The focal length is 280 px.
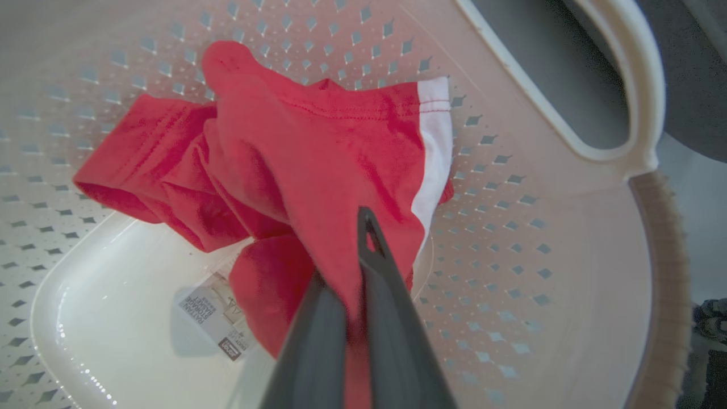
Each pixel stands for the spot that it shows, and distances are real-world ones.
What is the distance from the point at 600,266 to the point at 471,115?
8.4cm

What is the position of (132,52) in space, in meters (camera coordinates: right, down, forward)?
(-0.094, -0.058, 0.109)

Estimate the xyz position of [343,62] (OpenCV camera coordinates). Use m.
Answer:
(-0.010, -0.074, 0.154)

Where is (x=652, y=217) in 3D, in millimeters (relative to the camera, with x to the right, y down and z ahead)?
(106, 8, 97)

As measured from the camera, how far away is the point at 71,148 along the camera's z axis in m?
0.119

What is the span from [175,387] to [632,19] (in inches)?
11.25

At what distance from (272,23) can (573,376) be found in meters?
0.200

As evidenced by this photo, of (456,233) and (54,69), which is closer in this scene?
(54,69)

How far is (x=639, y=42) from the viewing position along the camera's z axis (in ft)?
0.253

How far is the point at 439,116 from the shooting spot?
12.7cm

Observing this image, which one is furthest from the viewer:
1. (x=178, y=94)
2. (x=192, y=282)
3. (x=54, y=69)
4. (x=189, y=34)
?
(x=192, y=282)

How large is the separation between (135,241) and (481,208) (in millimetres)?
222

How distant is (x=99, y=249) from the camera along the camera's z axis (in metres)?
0.171

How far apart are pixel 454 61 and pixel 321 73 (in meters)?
0.078

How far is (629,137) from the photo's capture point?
3.64 inches

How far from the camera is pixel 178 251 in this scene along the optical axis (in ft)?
0.616

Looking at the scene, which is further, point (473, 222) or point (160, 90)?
point (473, 222)

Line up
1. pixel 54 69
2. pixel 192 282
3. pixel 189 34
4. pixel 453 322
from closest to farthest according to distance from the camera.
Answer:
pixel 54 69, pixel 189 34, pixel 453 322, pixel 192 282

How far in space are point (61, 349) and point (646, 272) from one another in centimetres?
30.2

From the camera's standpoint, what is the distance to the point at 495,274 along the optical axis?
15.7 cm

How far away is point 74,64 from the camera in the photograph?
9.7 cm

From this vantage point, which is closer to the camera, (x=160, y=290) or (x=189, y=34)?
(x=189, y=34)

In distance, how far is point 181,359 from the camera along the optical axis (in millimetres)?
179
